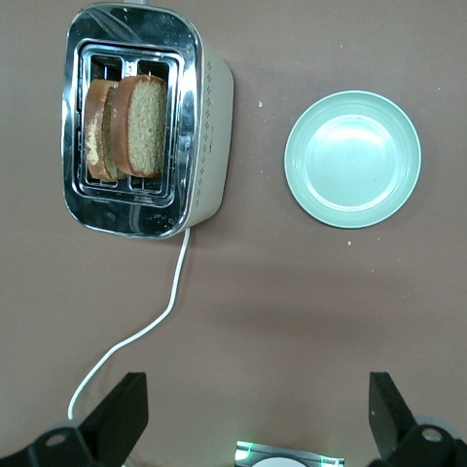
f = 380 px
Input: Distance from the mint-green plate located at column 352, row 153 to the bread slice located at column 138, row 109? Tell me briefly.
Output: Close to 12.3 inches.
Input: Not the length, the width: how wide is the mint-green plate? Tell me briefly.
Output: Around 7.8 inches, I'd say.
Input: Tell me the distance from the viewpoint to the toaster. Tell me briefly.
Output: I'd say 15.6 inches.
